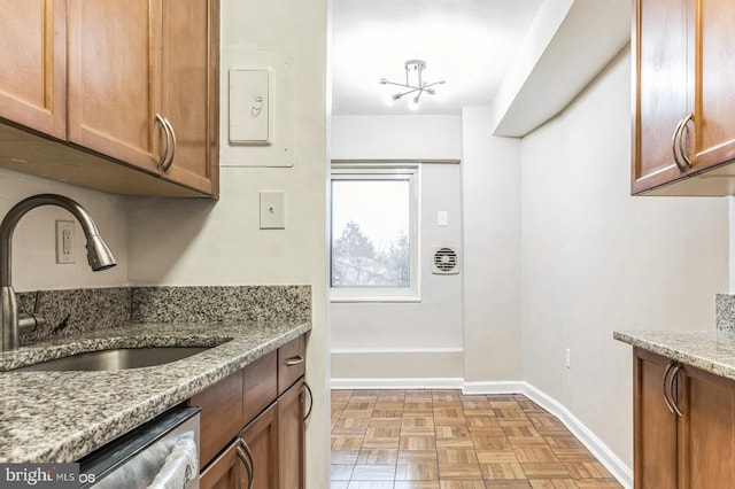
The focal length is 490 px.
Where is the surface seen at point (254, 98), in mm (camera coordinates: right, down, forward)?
(-394, -510, 1711)

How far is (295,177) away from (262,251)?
0.29 m

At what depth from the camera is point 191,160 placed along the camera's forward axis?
150cm

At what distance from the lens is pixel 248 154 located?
5.62 feet

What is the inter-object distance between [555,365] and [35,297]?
3.02 meters

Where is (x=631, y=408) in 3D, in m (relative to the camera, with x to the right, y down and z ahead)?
(1.20, 0.75, 2.25)

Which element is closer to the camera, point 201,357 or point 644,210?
point 201,357

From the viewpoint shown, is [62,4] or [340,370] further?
[340,370]

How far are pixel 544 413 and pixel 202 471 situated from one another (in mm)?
2966

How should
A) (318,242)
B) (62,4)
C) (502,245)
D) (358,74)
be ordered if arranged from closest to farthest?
1. (62,4)
2. (318,242)
3. (358,74)
4. (502,245)

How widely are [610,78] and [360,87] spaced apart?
1.67 metres

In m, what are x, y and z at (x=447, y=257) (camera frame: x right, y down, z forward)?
(0.68, 0.11, 4.22)

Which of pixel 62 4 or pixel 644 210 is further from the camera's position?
pixel 644 210

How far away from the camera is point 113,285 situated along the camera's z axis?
64.8 inches

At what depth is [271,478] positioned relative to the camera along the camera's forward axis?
4.26ft

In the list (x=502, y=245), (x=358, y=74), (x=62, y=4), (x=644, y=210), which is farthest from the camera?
(x=502, y=245)

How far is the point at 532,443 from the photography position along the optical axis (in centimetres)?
282

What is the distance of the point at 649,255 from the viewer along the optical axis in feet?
7.10

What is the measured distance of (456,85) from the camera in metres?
3.45

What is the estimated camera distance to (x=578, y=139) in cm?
295

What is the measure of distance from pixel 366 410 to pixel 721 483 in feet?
8.73

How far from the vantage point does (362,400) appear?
3773 millimetres

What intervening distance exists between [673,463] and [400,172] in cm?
331
